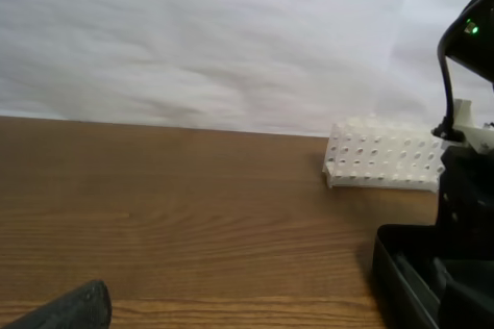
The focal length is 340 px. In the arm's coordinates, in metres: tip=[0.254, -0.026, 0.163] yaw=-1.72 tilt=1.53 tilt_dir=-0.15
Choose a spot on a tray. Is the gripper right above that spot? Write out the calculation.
Tray: pixel (404, 290)
Where the gripper would land: below the picture
Offset right in the picture ≈ 0.126 m
Offset up in the picture ≈ 0.141 m
Picture right, in the arm's axes = (cos(yaw), sin(yaw)) = (cos(-1.72), sin(-1.72)) = (-0.149, -0.989)
Picture up, in the arm's axes = (-sin(yaw), cos(yaw)) = (0.989, -0.149)
Move = offset right × picture right + offset up × picture up = 0.126 × (-0.149, -0.989) + 0.141 × (0.989, -0.149) = (0.121, -0.146) m
New position = tip + move = (0.254, -0.026) + (0.121, -0.146) = (0.375, -0.172) m
Length of the move = √(0.121² + (-0.146)²) = 0.190 m
Lined up (within 0.02 m)? 0.190 ≥ 0.02, so no
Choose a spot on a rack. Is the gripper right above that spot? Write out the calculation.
Rack: pixel (385, 156)
Where the gripper would land: below the picture
Offset right in the picture ≈ 0.164 m
Offset up in the picture ≈ 0.377 m
Picture right, in the arm's axes = (cos(yaw), sin(yaw)) = (cos(-1.72), sin(-1.72)) = (-0.149, -0.989)
Picture up, in the arm's axes = (-sin(yaw), cos(yaw)) = (0.989, -0.149)
Move = offset right × picture right + offset up × picture up = 0.164 × (-0.149, -0.989) + 0.377 × (0.989, -0.149) = (0.348, -0.218) m
New position = tip + move = (0.254, -0.026) + (0.348, -0.218) = (0.602, -0.244) m
Length of the move = √(0.348² + (-0.218)²) = 0.411 m
Lined up (within 0.02 m)? 0.411 ≥ 0.02, so no
